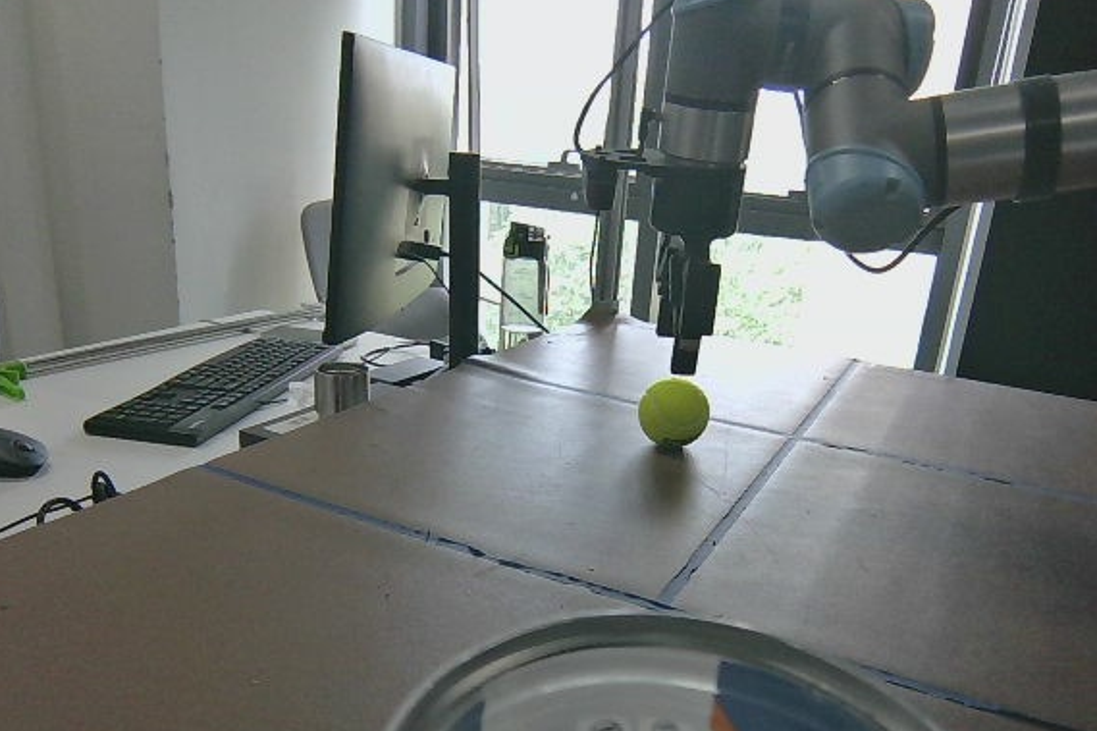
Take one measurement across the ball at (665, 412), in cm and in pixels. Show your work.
Actual size ≈ 6.5 cm
Opposite edges: (639, 412), (708, 412)
Apparent size = 708 − 639 = 69 px
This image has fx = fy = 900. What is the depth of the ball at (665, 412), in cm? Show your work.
Distance from the camera = focal length × actual size / apparent size = 900 × 6.5 / 69 = 84.8 cm
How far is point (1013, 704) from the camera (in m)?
0.503
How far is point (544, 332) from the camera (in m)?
1.356
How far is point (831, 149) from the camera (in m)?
0.609
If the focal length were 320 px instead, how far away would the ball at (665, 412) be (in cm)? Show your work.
Distance from the camera = focal length × actual size / apparent size = 320 × 6.5 / 69 = 30.1 cm
